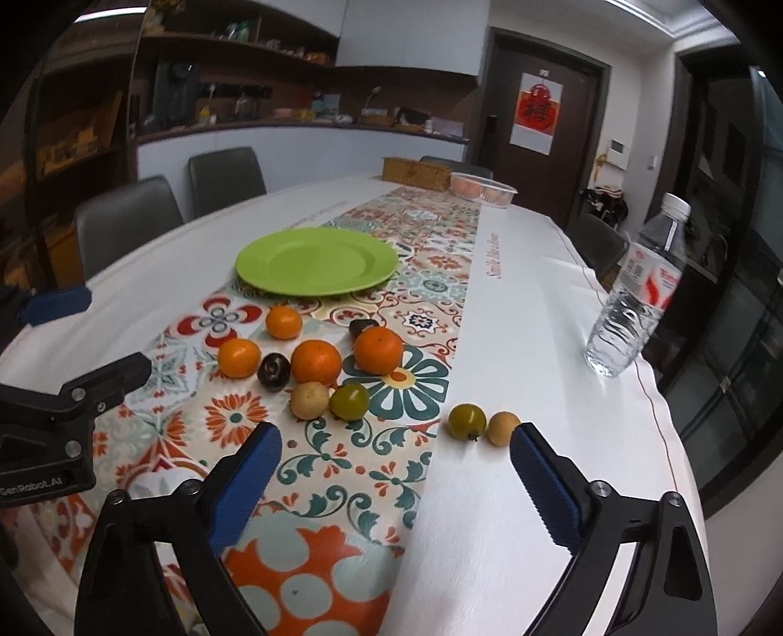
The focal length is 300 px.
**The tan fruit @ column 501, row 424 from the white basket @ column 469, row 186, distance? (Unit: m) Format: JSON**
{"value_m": 0.99}

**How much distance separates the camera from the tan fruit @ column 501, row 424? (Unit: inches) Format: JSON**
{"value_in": 8}

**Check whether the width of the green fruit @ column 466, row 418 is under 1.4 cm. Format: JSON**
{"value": false}

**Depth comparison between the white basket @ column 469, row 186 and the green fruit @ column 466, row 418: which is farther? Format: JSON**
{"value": "white basket"}

